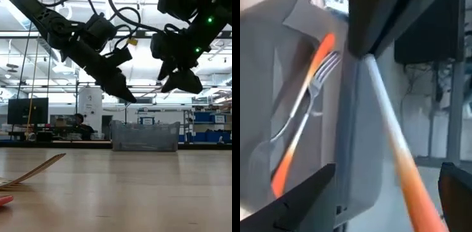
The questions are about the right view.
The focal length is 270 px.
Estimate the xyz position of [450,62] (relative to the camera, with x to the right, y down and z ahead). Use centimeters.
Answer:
(76.7, -43.0, 221.0)

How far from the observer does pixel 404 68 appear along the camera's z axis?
258.3cm

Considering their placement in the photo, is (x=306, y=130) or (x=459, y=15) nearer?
(x=306, y=130)

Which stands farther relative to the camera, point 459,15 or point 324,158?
point 459,15

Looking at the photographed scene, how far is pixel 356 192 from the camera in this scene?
1.063 feet

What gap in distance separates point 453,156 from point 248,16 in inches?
96.86

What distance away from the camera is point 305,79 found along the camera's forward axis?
0.30 meters

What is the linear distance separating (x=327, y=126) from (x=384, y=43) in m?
0.21

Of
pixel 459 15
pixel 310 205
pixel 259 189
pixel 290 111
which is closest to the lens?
pixel 310 205

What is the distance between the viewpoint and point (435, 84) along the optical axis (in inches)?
107.16

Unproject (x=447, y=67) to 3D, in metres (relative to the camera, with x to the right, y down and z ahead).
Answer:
(0.879, -0.457, 2.600)

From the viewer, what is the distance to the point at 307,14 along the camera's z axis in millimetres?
311

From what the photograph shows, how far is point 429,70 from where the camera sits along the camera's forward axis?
2.74 m

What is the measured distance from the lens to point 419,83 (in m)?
2.79

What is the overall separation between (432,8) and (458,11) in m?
0.21

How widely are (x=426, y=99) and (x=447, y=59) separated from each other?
80.6 centimetres

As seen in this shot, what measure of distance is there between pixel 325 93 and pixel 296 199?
0.889 feet

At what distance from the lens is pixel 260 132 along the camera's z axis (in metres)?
0.23

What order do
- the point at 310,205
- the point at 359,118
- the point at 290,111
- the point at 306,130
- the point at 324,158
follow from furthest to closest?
the point at 359,118
the point at 324,158
the point at 306,130
the point at 290,111
the point at 310,205

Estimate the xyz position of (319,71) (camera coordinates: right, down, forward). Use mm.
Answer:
(-42, -50, 313)

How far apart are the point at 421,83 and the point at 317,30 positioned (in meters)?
2.57

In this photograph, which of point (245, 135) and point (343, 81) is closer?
point (245, 135)

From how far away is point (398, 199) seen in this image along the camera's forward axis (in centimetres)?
276.9
